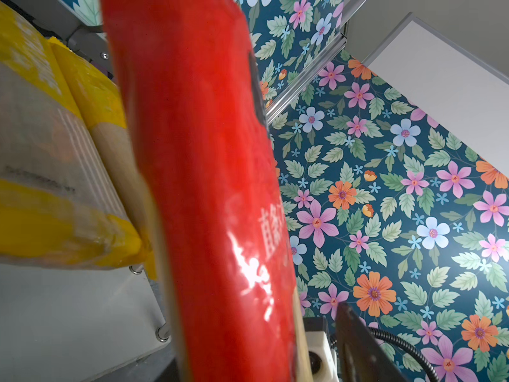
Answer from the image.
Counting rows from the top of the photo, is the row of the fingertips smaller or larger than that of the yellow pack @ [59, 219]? Larger.
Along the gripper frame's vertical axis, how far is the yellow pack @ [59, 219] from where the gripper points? 38 millimeters up.
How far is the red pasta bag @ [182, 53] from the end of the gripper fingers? Around 96 millimeters.
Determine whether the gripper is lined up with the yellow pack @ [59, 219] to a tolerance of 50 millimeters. Nope.
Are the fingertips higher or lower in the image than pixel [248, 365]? Higher.
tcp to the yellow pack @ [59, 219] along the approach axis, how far Around 14 millimeters.
